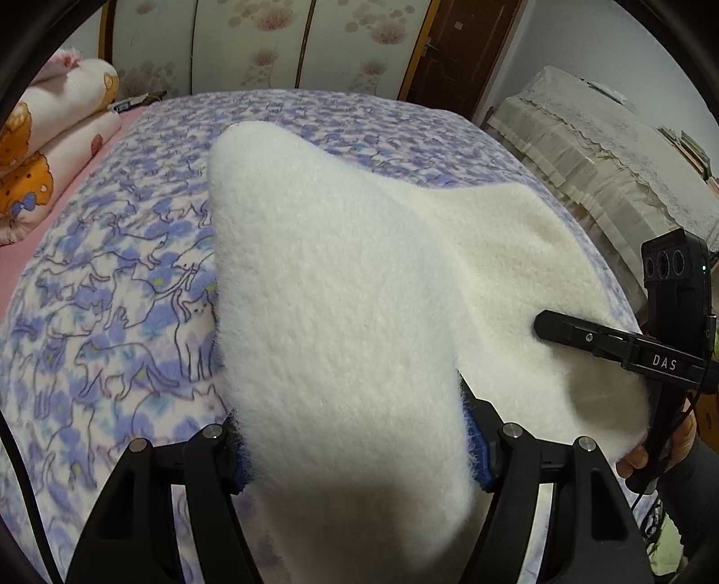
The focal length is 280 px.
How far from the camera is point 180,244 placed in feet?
1.093

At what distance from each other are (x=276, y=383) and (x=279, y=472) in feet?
0.087

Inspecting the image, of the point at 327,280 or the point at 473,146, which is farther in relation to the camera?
the point at 473,146

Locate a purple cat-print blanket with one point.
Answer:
[112,287]

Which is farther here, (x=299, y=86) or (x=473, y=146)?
(x=299, y=86)

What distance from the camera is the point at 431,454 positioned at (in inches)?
2.77

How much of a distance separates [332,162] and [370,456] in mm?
133

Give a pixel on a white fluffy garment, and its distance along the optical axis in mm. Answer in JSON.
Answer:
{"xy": [341, 279], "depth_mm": 88}

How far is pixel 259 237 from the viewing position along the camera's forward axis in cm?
9.5

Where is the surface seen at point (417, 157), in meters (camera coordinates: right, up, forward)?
(0.159, 0.390, 0.648)

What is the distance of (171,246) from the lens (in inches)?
12.89

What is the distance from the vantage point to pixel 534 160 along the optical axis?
1.180 m

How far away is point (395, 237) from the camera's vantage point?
113 mm

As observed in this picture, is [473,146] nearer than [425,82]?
Yes

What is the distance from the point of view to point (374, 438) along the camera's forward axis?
6.8 cm

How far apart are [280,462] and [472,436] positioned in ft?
0.210

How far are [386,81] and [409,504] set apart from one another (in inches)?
81.97

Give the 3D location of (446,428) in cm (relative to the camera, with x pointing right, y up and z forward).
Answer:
(2.8, -3.8, 7.7)

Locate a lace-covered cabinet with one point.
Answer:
[598,152]

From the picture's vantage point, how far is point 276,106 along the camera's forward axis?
0.737 metres
